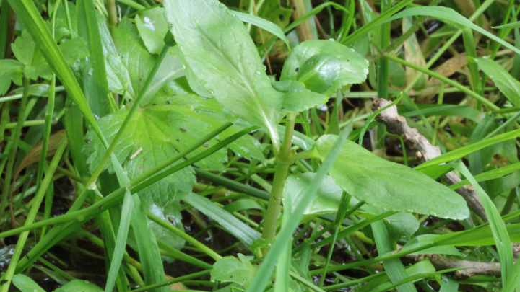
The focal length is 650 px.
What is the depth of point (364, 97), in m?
0.41
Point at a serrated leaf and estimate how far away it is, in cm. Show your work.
Pixel: (164, 137)
Opposite edges: (89, 163), (232, 115)
Apparent size = √((232 - 89)² + (163 - 115)²) = 151 px
Real size ≈ 6.6 cm
Depth = focal length × real size / apparent size = 650 × 6.6 / 151 = 28.4 cm
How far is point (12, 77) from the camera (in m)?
0.29
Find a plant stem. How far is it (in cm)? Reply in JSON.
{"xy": [13, 156], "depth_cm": 30.8}
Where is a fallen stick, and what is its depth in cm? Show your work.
Pixel: (423, 150)
Opposite edges: (371, 98), (487, 220)
Apparent size = √((487 - 371)² + (220 - 98)²) = 168 px
Real size ≈ 7.7 cm
Depth = focal length × real size / apparent size = 650 × 7.7 / 168 = 29.8 cm
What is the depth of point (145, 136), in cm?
28.4
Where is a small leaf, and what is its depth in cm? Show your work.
Pixel: (389, 182)
Opposite edges: (315, 151), (469, 215)
Apparent size = √((469 - 315)² + (215 - 151)²) = 167 px
Real size ≈ 5.6 cm
Depth = focal length × real size / apparent size = 650 × 5.6 / 167 = 21.8 cm
